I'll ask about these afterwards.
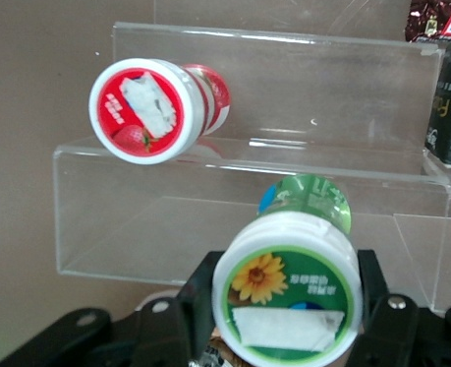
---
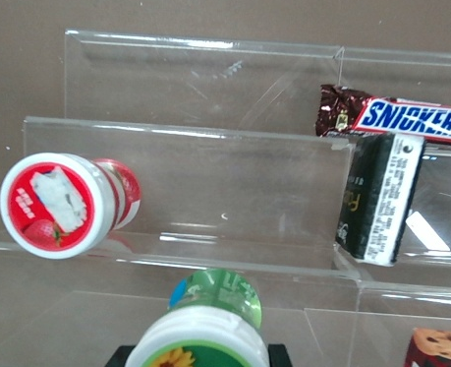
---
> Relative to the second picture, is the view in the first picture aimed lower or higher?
lower
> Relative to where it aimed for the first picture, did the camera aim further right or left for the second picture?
right
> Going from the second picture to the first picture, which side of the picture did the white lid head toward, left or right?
right
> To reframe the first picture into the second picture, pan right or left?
right
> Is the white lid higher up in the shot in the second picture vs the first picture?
no
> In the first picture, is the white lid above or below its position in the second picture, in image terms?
above
